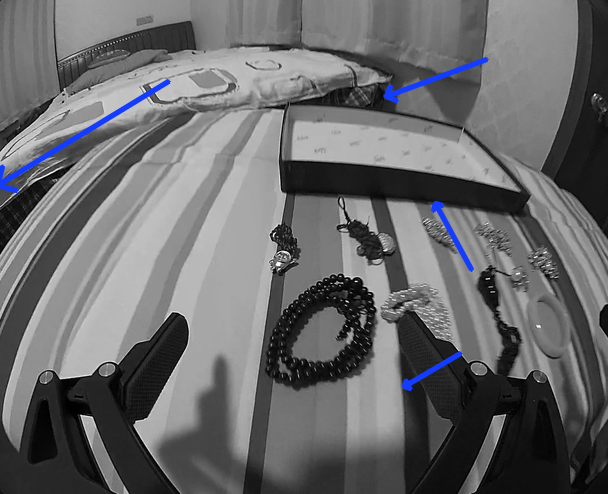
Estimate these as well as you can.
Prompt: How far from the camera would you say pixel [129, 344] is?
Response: 12.3 centimetres

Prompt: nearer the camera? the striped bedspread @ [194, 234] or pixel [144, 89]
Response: the striped bedspread @ [194, 234]

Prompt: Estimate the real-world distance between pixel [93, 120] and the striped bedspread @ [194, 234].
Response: 47.5 centimetres

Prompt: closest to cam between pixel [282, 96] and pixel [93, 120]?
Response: pixel [93, 120]

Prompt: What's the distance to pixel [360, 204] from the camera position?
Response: 23.1 centimetres

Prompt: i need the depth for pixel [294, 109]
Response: 35.8 centimetres

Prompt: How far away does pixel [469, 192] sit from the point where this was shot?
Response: 23.2 centimetres

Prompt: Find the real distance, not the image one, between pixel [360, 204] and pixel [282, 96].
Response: 56.4 centimetres

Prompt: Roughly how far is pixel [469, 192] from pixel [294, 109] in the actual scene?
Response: 28.1 centimetres

